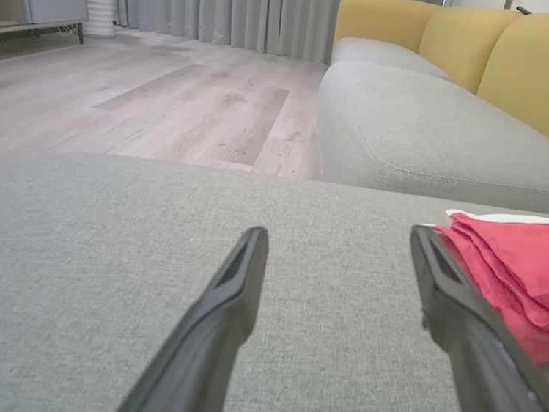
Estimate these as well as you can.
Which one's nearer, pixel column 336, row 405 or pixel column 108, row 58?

pixel column 336, row 405

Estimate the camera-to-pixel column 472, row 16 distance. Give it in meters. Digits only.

1.630

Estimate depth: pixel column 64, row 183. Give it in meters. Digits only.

0.354

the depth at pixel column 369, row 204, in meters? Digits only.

0.357

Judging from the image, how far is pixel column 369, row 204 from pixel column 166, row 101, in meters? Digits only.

1.608

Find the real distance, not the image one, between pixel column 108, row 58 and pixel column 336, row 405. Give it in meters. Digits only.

2.643

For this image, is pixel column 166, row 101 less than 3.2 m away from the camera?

yes

